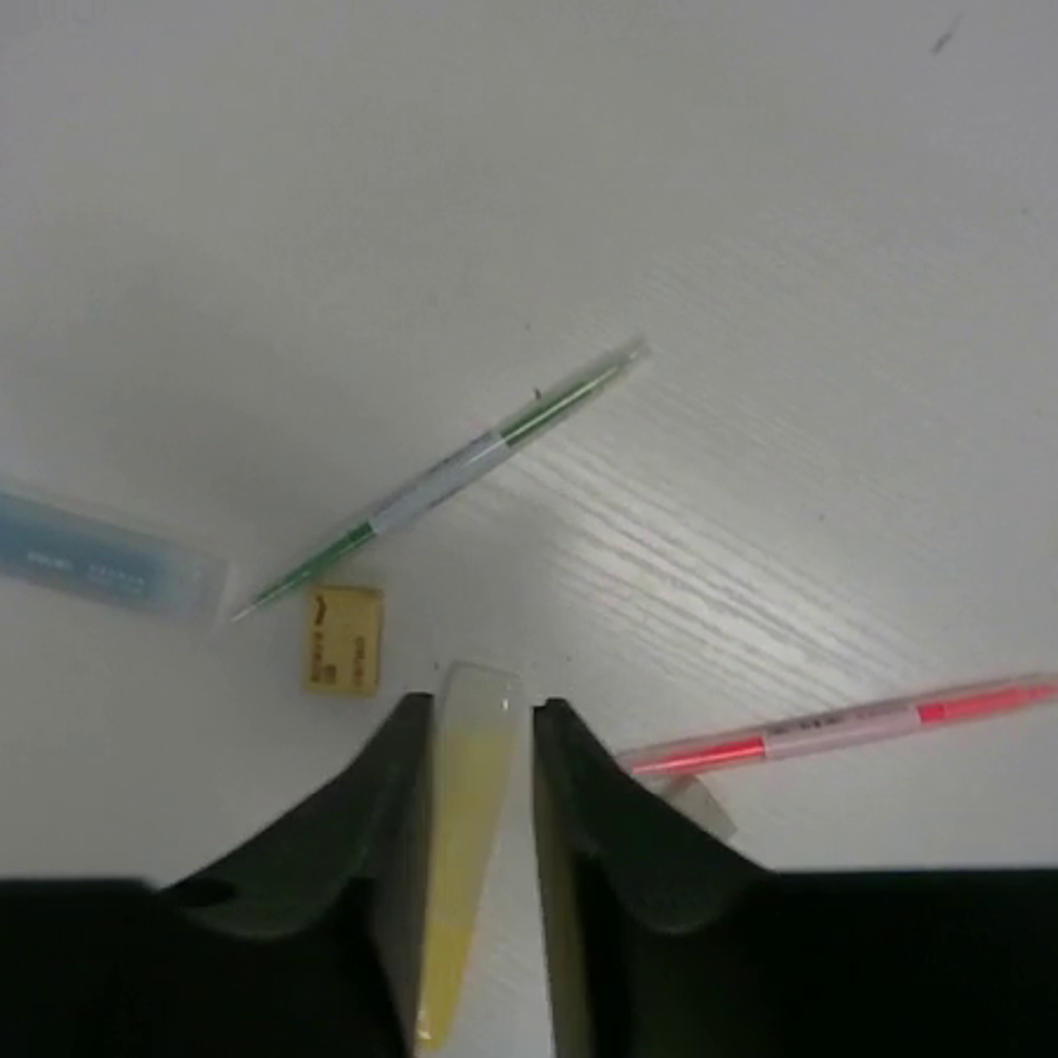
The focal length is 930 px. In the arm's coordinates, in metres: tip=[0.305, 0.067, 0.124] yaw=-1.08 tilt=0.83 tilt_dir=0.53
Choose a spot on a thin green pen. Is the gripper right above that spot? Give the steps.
Thin green pen: at (447, 471)
Spot straight below the gripper: (504, 633)
Error right in the image ~ -0.017 m
Error up in the image ~ 0.051 m
Image right, in the arm's axes = (cos(yaw), sin(yaw)) = (cos(-1.08), sin(-1.08)) = (0.471, -0.882)
Image up, in the arm's axes = (-sin(yaw), cos(yaw)) = (0.882, 0.471)
Move = error right * image right + error up * image up = -0.017 * (0.471, -0.882) + 0.051 * (0.882, 0.471) = (0.037, 0.039) m
New position = tip + move = (0.305, 0.067) + (0.037, 0.039) = (0.342, 0.106) m
Distance to move = sqrt(0.037**2 + 0.039**2) = 0.054 m
Lined up (within 0.02 m)? 0.054 >= 0.02, so no
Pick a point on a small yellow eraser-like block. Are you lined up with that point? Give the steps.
Small yellow eraser-like block: at (343, 638)
Spot straight below the gripper: (504, 633)
Error right in the image ~ -0.048 m
Error up in the image ~ 0.000 m
Image right, in the arm's axes = (cos(yaw), sin(yaw)) = (cos(-1.08), sin(-1.08)) = (0.471, -0.882)
Image up, in the arm's axes = (-sin(yaw), cos(yaw)) = (0.882, 0.471)
Move = error right * image right + error up * image up = -0.048 * (0.471, -0.882) + 0.000 * (0.882, 0.471) = (-0.023, 0.042) m
New position = tip + move = (0.305, 0.067) + (-0.023, 0.042) = (0.282, 0.109) m
Distance to move = sqrt((-0.023)**2 + 0.042**2) = 0.048 m
Lined up (within 0.02 m)? 0.048 >= 0.02, so no
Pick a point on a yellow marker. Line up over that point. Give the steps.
Yellow marker: at (464, 827)
Spot straight below the gripper: (504, 633)
Error right in the image ~ -0.013 m
Error up in the image ~ -0.060 m
Image right, in the arm's axes = (cos(yaw), sin(yaw)) = (cos(-1.08), sin(-1.08)) = (0.471, -0.882)
Image up, in the arm's axes = (-sin(yaw), cos(yaw)) = (0.882, 0.471)
Move = error right * image right + error up * image up = -0.013 * (0.471, -0.882) + (-0.060) * (0.882, 0.471) = (-0.059, -0.017) m
New position = tip + move = (0.305, 0.067) + (-0.059, -0.017) = (0.246, 0.050) m
Distance to move = sqrt((-0.059)**2 + (-0.017)**2) = 0.061 m
Already lined up (within 0.02 m)? 0.061 >= 0.02, so no
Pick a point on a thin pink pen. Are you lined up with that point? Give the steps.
Thin pink pen: at (848, 728)
Spot straight below the gripper: (504, 633)
Error right in the image ~ 0.107 m
Error up in the image ~ -0.030 m
Image right, in the arm's axes = (cos(yaw), sin(yaw)) = (cos(-1.08), sin(-1.08)) = (0.471, -0.882)
Image up, in the arm's axes = (-sin(yaw), cos(yaw)) = (0.882, 0.471)
Move = error right * image right + error up * image up = 0.107 * (0.471, -0.882) + (-0.030) * (0.882, 0.471) = (0.024, -0.109) m
New position = tip + move = (0.305, 0.067) + (0.024, -0.109) = (0.329, -0.042) m
Distance to move = sqrt(0.024**2 + (-0.109)**2) = 0.112 m
Lined up (within 0.02 m)? 0.112 >= 0.02, so no
